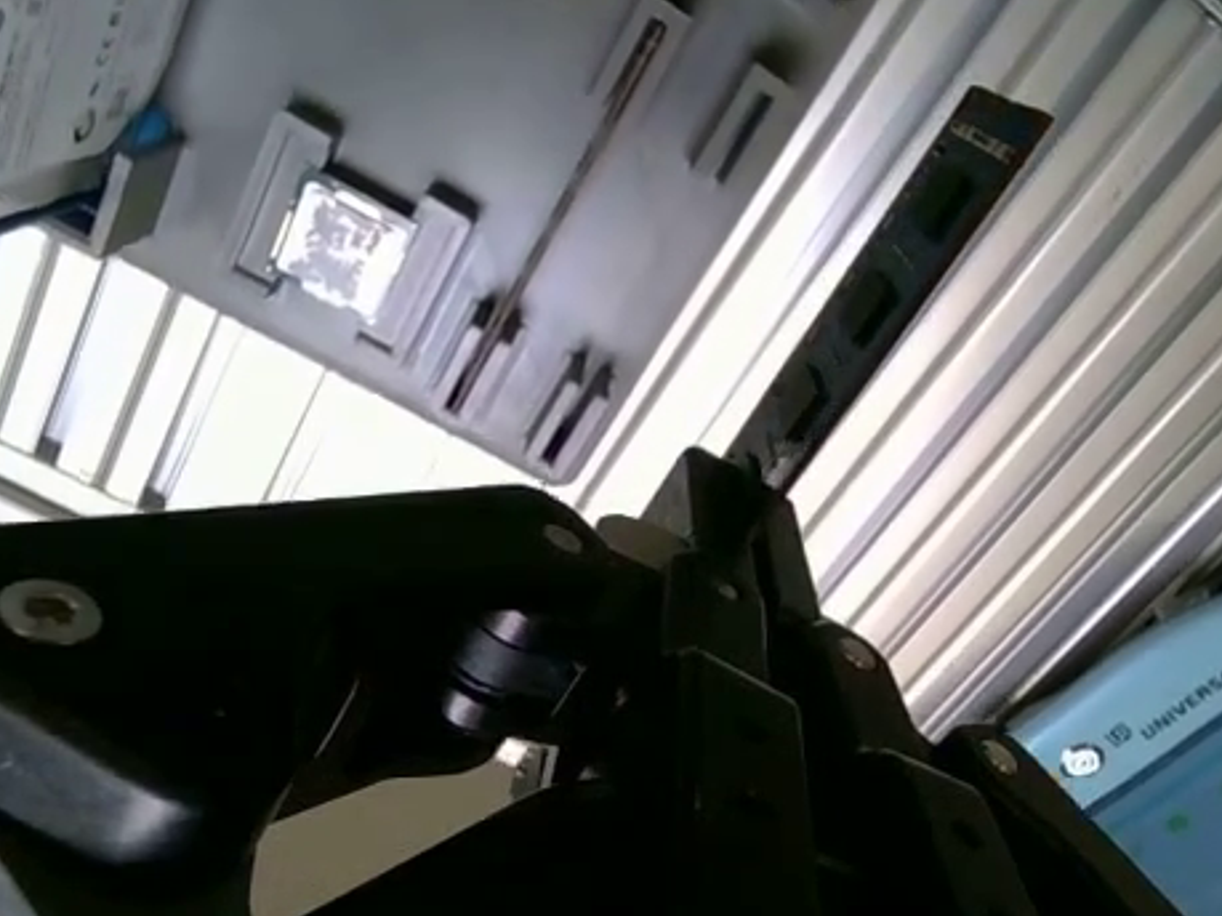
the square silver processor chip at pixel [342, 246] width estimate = 4 centimetres.
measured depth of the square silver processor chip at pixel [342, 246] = 33 centimetres.
